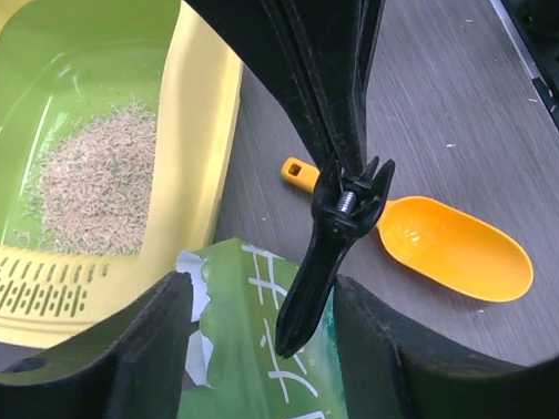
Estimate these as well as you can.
Input: Compute the depth of the litter box @ x=203, y=130 in camera coordinates. Reply in plain English.
Output: Approximately 35.4 cm.
Input: What depth would a depth sensor at the camera report for the surface at x=237, y=67? Reply in plain English.
Output: Roughly 38.9 cm.
Input: distance from camera to the orange scoop @ x=455, y=248? Reply in plain English.
Output: I'd estimate 36.2 cm.
Input: what is distance between the surface at x=291, y=408 and the green pouch @ x=248, y=407
Reply in plain English.
Output: Close to 2.3 cm.
